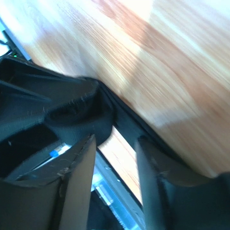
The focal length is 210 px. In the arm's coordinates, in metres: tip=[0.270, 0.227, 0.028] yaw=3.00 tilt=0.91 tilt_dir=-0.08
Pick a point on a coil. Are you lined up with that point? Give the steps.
Coil: pixel (80, 117)
Spot straight below the gripper: (132, 126)
Offset right in the image: about -0.028 m
Offset up in the image: about 0.006 m
Image right, in the arm's axes = (cos(yaw), sin(yaw)) = (cos(3.00), sin(3.00)) = (-0.990, 0.141)
Image up, in the arm's axes = (-sin(yaw), cos(yaw)) = (-0.141, -0.990)
Move = offset right * image right + offset up * image up = -0.028 * (-0.990, 0.141) + 0.006 * (-0.141, -0.990) = (0.027, -0.010) m
Goal = tip + move = (0.270, 0.227) + (0.027, -0.010) = (0.297, 0.217) m
Distance to move = sqrt(0.027^2 + (-0.010)^2) = 0.029 m
Lined up (within 0.02 m)? 0.029 >= 0.02, so no
